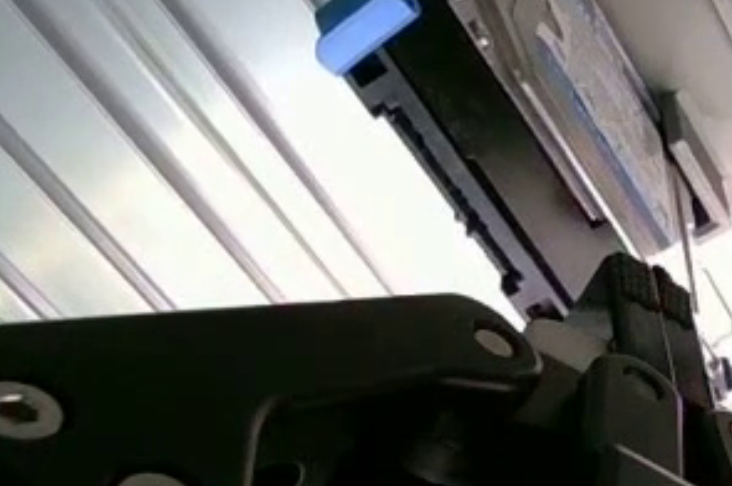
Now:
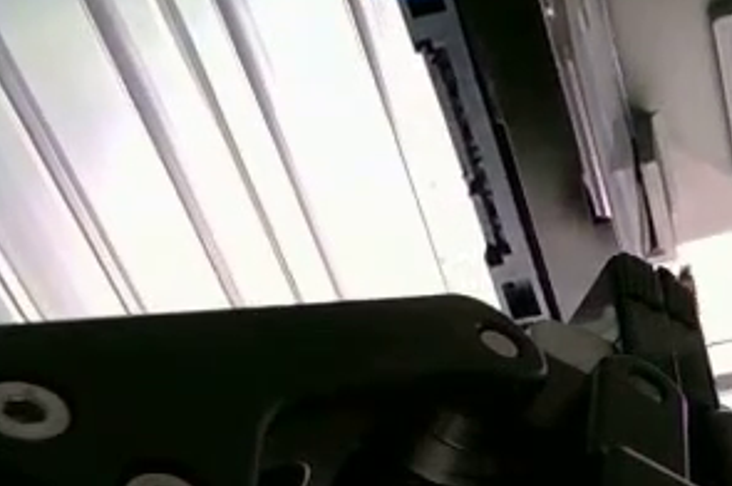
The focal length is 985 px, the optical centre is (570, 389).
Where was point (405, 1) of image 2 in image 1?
[347, 74]
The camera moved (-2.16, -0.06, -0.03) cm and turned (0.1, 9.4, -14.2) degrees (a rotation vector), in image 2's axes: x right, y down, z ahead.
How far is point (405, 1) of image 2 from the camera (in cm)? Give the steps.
Match in image 1: (347, 74)
Lens distortion: small
Corrected for the turn = (347, 74) rotated by (-0.1, -9.4, 14.2) degrees = (261, -6)
Shift in x = 261 - 405 = -144 px
Pixels from centre = 261 - 570 = -309 px
Depth = (focal length * move right - pixels from centre * move ahead) / shift = (985 * (-2.16) - (-309) * (-0.03)) / (-144) = (-2127.6 - 9.27) / (-144) = -2136.87 / (-144) = 14.8 cm
